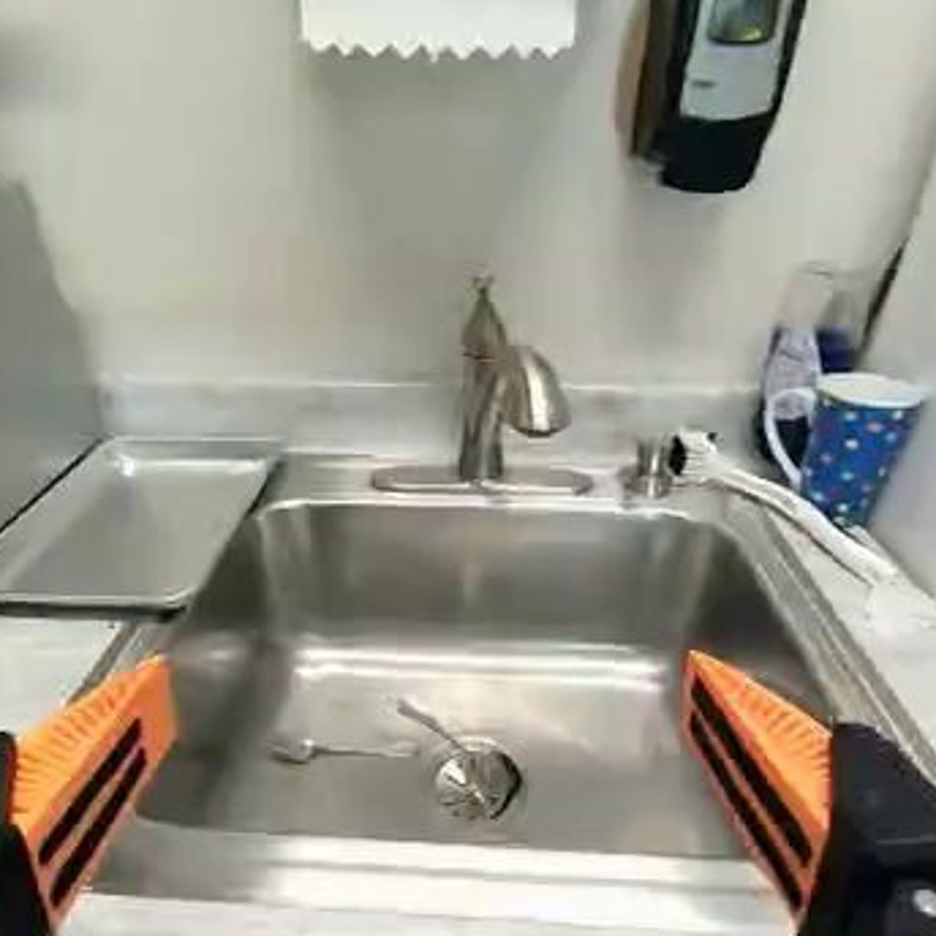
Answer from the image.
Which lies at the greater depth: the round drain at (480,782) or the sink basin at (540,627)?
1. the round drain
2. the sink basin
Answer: 2.
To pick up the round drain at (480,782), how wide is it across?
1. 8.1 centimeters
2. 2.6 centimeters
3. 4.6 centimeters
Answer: 1.
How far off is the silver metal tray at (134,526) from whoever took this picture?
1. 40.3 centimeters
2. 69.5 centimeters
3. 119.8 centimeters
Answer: 2.
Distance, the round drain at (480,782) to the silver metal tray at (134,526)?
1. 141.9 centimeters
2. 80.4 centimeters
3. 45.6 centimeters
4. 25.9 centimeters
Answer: 3.
